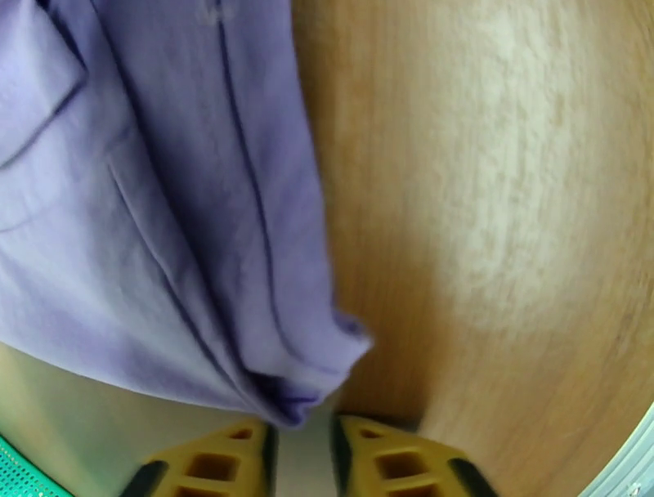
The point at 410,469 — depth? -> roughly 67 millimeters
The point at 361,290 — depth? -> roughly 68 millimeters
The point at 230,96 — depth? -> roughly 57 millimeters
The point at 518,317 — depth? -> roughly 62 millimeters
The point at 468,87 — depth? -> roughly 47 millimeters
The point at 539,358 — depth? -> roughly 66 millimeters
